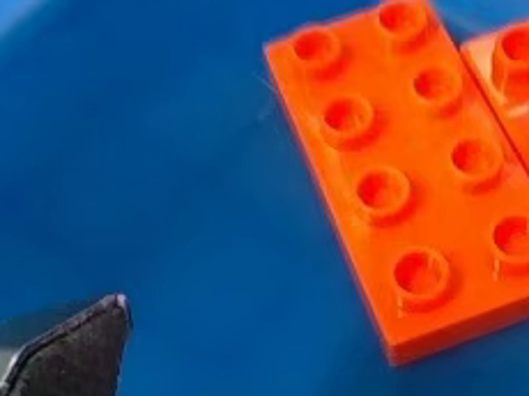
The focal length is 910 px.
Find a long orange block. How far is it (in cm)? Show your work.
Location: (451, 240)
Opposite edges: (329, 209), (501, 137)
Size in pixels = √((501 - 329)² + (209 - 137)²) = 186 px
True size ≈ 3.1 cm
Distance = focal length · true size / size in pixels = 910 · 3.1 / 186 = 15.2 cm
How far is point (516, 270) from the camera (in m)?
0.14
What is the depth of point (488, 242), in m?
0.14
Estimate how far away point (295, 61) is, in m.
0.16
